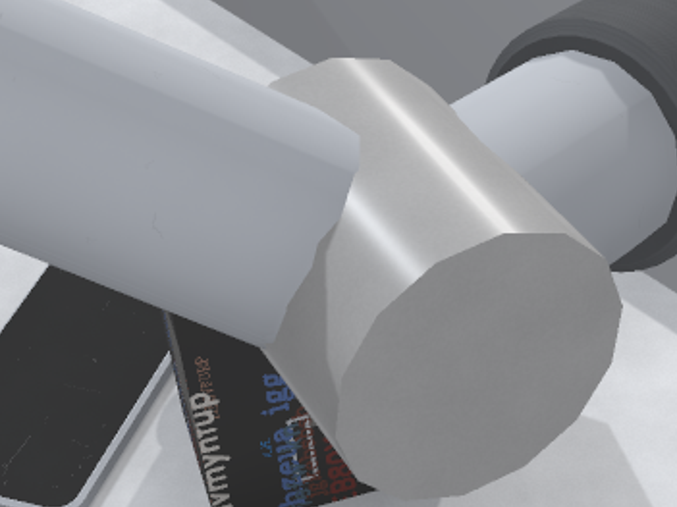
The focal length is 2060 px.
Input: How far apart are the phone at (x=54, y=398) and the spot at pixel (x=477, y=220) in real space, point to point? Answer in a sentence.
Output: They're about 0.391 metres apart.
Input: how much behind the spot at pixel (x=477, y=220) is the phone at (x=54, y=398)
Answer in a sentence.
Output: Depth difference is 0.366 metres.
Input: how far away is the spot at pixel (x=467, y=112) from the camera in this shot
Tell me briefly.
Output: Close to 0.413 metres.
